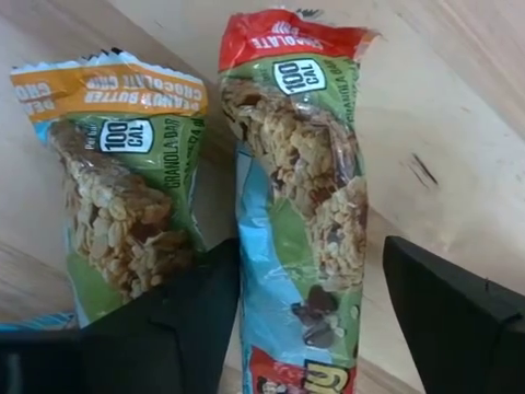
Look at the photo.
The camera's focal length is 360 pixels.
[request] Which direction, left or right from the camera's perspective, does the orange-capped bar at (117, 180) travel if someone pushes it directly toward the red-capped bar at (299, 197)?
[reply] Right.
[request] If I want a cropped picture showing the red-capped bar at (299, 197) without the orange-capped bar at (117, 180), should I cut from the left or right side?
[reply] Left.
